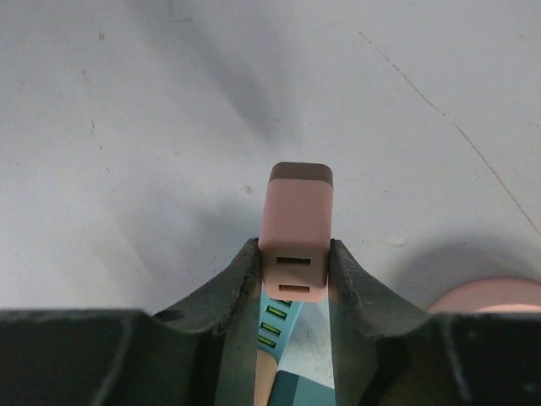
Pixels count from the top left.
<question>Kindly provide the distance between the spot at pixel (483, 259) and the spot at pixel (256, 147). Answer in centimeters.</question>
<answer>14.6 cm</answer>
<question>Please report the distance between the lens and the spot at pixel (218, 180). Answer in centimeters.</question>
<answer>23.7 cm</answer>
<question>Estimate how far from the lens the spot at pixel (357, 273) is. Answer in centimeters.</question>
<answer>10.2 cm</answer>
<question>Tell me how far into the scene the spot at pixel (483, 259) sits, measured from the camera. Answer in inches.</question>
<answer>7.6 in</answer>
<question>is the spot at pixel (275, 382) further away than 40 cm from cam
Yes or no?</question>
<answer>no</answer>
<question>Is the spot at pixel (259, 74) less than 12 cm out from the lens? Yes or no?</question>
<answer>no</answer>
